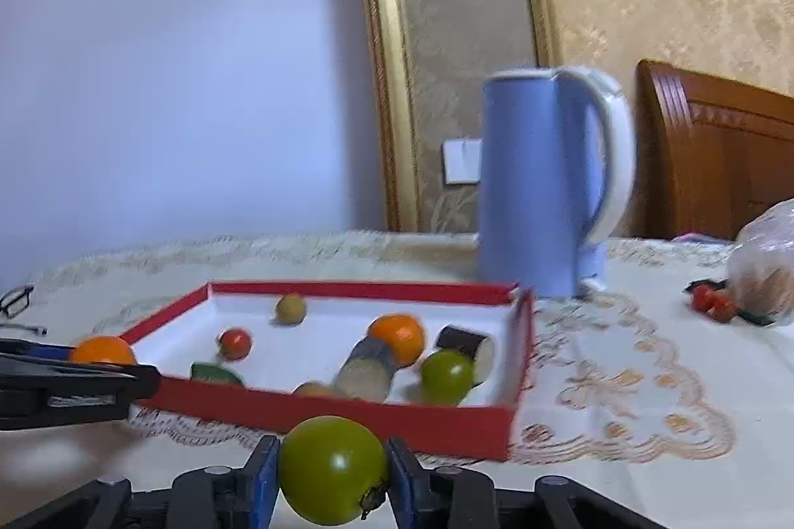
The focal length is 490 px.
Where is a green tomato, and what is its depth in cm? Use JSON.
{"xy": [332, 459], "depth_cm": 12.1}
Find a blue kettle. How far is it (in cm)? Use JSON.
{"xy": [551, 199], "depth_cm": 42.5}
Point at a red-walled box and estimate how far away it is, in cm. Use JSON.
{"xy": [285, 357], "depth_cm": 39.4}
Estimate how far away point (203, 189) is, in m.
1.116
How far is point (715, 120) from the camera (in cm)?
80.3
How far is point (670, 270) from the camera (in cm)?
50.3
